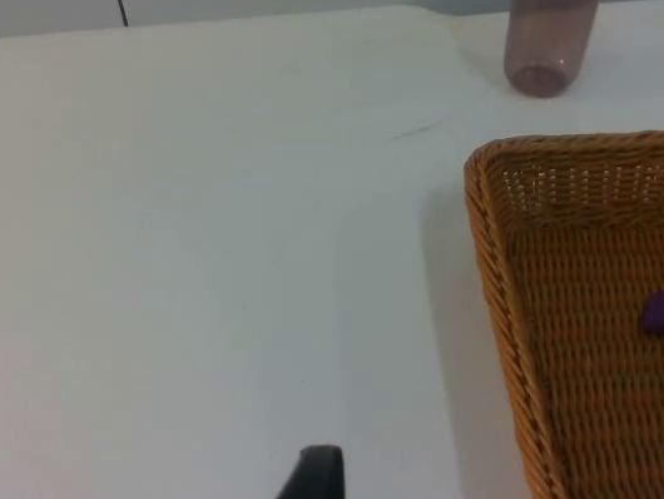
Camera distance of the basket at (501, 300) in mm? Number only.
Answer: 438
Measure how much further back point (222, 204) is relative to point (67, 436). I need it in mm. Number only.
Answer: 136
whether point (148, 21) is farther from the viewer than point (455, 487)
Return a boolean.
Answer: true
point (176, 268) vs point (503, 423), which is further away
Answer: point (176, 268)
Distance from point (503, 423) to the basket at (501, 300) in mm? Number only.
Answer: 76
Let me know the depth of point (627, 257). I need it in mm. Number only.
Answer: 533
